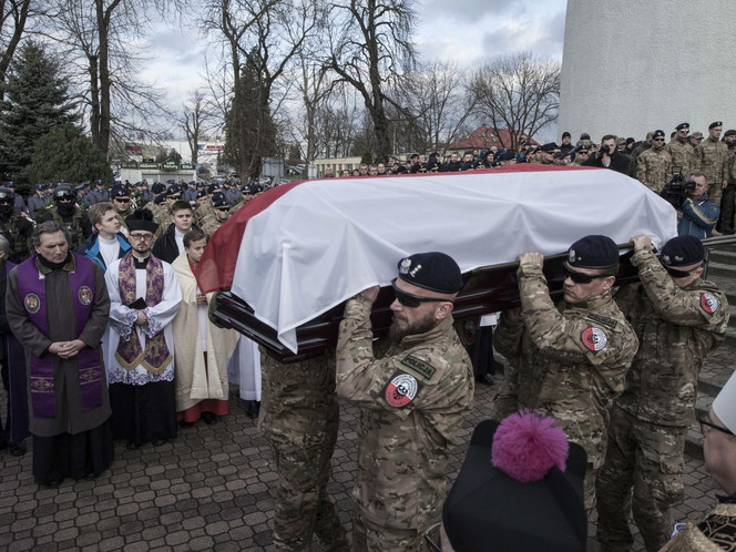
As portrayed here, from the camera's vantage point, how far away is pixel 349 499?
169 inches

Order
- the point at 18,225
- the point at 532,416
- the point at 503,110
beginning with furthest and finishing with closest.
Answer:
the point at 503,110, the point at 18,225, the point at 532,416

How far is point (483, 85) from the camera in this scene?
1821 inches

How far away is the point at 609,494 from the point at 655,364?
0.90 m

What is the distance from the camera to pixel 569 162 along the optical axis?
34.9 feet

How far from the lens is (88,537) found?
3779 mm

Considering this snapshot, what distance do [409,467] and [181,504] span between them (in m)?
2.36

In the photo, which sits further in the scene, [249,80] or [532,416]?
[249,80]

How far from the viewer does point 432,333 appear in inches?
100

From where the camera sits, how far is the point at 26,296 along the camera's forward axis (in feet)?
13.7

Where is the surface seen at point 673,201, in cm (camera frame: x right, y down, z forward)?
(345, -85, 634)

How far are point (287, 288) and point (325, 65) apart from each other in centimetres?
2219

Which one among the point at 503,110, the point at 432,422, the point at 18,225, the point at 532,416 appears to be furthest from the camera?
the point at 503,110

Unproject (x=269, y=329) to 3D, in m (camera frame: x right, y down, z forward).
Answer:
(-0.47, 0.26, 2.69)

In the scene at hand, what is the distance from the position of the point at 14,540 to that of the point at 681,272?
457 cm

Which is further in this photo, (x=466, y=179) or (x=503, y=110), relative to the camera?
(x=503, y=110)

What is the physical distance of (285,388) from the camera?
3126 mm

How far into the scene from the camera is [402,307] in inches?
100

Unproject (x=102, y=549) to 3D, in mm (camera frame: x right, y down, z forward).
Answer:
(-1734, 1784, 3658)

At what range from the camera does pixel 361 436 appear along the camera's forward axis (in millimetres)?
2844

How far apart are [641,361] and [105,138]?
22303mm

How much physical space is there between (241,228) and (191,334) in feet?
8.77

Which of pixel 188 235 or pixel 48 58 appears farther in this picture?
pixel 48 58
